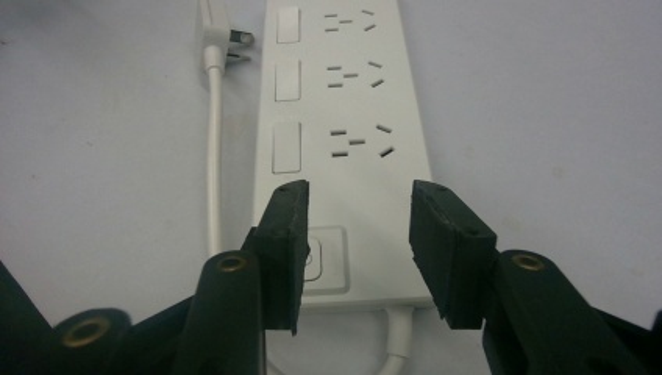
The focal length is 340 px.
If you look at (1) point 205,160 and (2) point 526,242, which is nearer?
(2) point 526,242

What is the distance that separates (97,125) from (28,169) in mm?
45

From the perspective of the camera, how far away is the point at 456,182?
0.183m

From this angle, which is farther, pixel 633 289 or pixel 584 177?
pixel 584 177

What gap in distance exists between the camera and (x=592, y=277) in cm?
15.8

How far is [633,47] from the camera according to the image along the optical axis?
21.7 centimetres

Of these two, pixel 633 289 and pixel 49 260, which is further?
pixel 49 260

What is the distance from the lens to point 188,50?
0.238 meters

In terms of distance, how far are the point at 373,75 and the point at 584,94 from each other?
131mm

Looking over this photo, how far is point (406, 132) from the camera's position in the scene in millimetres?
170

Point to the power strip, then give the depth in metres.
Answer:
(344, 117), 0.175 metres

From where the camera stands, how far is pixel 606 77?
0.685ft

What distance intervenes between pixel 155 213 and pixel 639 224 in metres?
0.249

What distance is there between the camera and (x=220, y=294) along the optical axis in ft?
0.205

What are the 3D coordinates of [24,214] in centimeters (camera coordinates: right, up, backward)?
(-17.1, -1.5, -18.8)

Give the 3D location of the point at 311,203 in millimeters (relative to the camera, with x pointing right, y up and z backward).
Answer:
(-9, -8, -156)

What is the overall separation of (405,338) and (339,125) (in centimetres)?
10.3

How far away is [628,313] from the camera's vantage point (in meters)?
0.150
